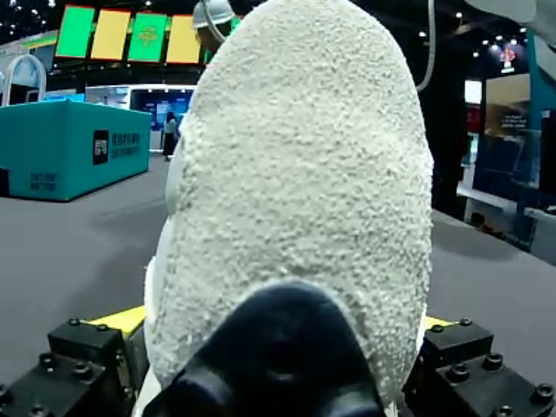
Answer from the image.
farther from lens, pixel 111,343 or pixel 174,88 - pixel 174,88
nearer item, pixel 94,91 vs pixel 76,344 - pixel 76,344
pixel 369,205 to pixel 174,88 dist - 598.2 cm
pixel 510,346-pixel 458,302 closer to camera - pixel 510,346
camera range to pixel 369,205 - 6.2 cm
pixel 76,344 ↔ pixel 111,343 distance - 1.1 cm
